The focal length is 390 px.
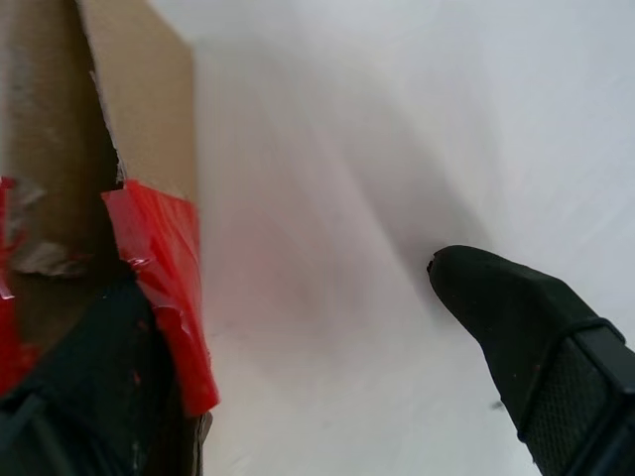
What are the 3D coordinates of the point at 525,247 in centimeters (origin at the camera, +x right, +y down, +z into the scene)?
(6.0, 0.3, 10.8)

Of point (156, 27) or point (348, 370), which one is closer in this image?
point (156, 27)

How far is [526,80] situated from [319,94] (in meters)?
0.058

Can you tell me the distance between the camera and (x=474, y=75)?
111 millimetres

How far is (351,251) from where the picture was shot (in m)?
0.117

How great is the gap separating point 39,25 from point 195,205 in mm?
49

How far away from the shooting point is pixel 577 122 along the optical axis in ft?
0.348

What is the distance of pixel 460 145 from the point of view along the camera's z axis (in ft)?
0.365

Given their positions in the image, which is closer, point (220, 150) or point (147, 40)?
point (147, 40)

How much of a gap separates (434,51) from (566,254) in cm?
6.8

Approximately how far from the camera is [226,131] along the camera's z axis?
12.0cm

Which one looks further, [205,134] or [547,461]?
[205,134]

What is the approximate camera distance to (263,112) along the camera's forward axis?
118mm

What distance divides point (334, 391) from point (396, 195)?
62 mm

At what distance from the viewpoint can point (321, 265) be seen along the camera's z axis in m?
0.118

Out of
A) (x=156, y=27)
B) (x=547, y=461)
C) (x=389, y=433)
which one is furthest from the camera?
(x=389, y=433)

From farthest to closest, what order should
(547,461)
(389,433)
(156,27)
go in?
(389,433) → (156,27) → (547,461)

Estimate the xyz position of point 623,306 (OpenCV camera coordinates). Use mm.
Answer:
(84, 19, 103)

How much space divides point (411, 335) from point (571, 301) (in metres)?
0.053

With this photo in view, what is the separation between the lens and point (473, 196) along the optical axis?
11.0cm

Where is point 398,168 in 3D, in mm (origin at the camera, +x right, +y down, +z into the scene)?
(26, -20, 114)

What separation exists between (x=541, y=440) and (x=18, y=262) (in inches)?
3.73

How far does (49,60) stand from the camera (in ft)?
0.238
